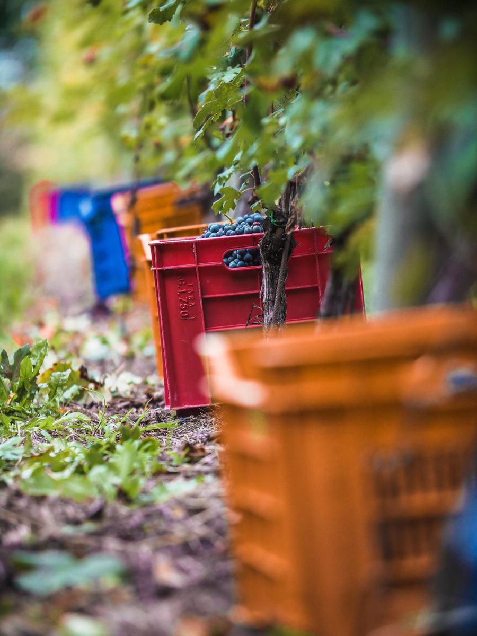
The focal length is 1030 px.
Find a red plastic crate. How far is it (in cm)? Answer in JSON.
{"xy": [223, 300], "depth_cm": 180.5}
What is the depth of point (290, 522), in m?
1.11
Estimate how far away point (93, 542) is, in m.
1.28
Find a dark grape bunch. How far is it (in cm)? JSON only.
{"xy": [235, 227], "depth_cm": 183.2}
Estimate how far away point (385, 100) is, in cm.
111.9
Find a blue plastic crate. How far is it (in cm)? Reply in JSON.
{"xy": [99, 233], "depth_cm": 309.1}
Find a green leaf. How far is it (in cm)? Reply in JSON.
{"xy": [63, 570], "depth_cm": 121.1}
